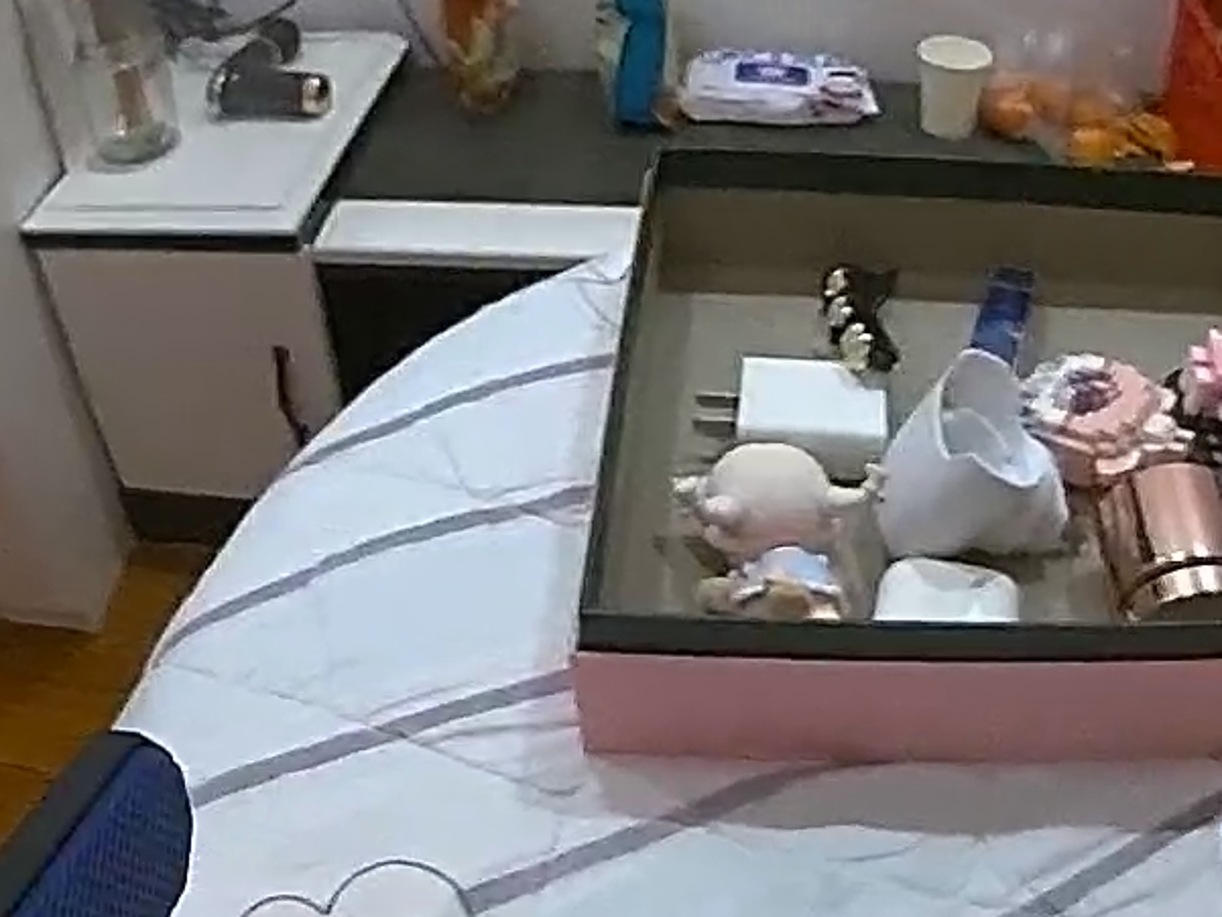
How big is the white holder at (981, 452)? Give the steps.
Real span ≈ 6.4 cm
Edge pixels: (965, 350), (974, 556)
Span in pixels = √((974 − 965)² + (556 − 350)²) = 206 px
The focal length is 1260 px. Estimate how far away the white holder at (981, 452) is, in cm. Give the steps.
Depth = focal length × real span / span in pixels = 1260 × 6.4 / 206 = 39.1 cm
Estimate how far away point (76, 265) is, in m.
1.094
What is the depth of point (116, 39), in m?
1.057
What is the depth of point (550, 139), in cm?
121.6
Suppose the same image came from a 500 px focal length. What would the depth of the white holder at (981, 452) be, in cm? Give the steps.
Depth = focal length × real span / span in pixels = 500 × 6.4 / 206 = 15.5 cm
